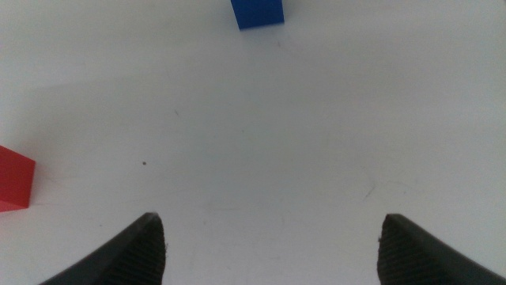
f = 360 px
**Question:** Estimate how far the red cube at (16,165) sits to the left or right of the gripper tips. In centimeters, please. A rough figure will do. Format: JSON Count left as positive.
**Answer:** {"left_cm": 24}

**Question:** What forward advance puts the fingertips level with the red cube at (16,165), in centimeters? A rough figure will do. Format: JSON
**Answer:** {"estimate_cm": 22}

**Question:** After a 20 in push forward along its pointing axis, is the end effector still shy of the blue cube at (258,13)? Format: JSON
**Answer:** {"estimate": false}

